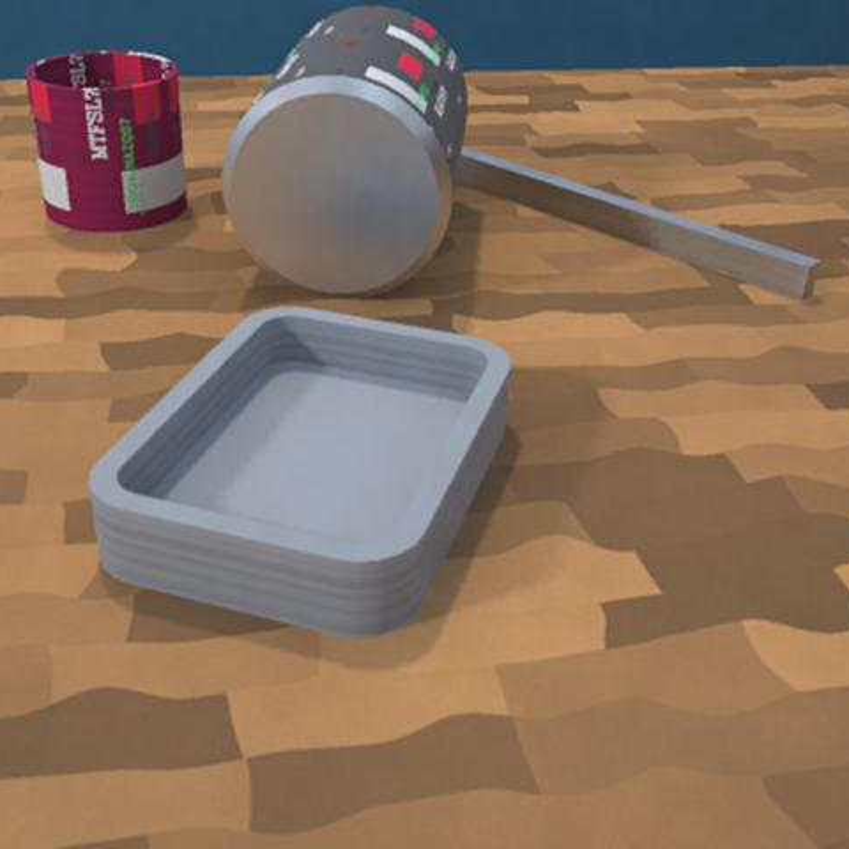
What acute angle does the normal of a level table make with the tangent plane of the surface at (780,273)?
0 deg
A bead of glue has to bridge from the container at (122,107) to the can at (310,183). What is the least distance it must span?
3.3 cm
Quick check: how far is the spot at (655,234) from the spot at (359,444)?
18.2 cm
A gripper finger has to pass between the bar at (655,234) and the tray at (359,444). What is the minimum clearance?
13.4 cm
